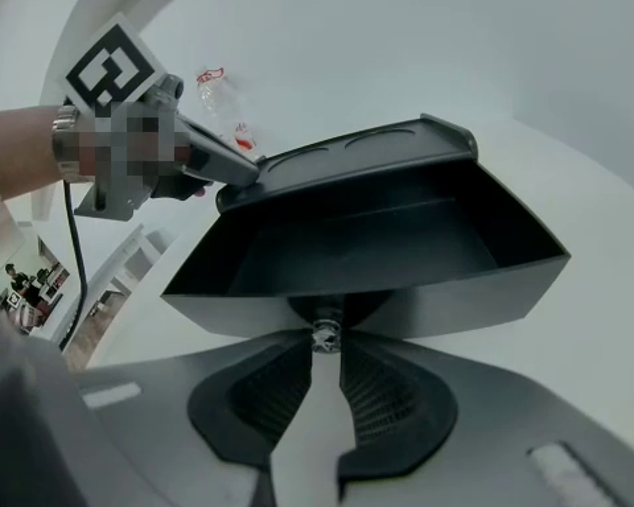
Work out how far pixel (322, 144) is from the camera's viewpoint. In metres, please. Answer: About 0.243 metres
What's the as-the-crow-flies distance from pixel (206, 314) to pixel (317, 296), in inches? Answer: About 3.6 inches
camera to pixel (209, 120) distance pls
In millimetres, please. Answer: About 397 millimetres
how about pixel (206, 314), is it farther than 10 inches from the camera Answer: No
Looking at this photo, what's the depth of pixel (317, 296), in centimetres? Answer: About 10.8 centimetres
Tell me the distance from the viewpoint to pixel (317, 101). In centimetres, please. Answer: About 38.5 centimetres
